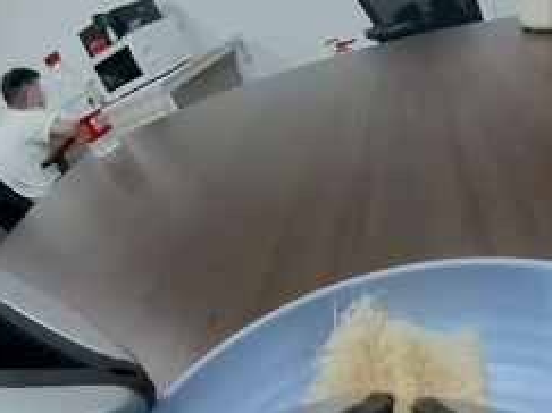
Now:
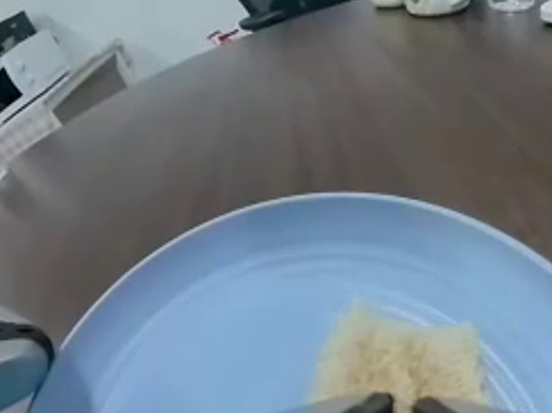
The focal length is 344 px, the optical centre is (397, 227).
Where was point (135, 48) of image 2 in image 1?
[255, 46]
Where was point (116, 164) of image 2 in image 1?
[240, 159]
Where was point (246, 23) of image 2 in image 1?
[371, 33]
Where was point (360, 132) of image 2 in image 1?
[541, 172]
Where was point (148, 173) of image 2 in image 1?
[277, 177]
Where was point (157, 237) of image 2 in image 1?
[288, 257]
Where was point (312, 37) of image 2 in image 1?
[457, 53]
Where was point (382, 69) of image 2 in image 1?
[551, 99]
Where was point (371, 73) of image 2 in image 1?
[539, 102]
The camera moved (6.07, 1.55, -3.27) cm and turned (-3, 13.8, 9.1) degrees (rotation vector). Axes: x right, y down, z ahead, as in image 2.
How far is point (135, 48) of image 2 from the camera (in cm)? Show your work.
Match in image 1: (255, 46)
Lens distortion: too large to triangulate
Estimated depth ≈ 185.2 cm
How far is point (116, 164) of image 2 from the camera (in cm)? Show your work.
Match in image 1: (240, 159)
Lens distortion: too large to triangulate
Estimated depth ≈ 31.8 cm
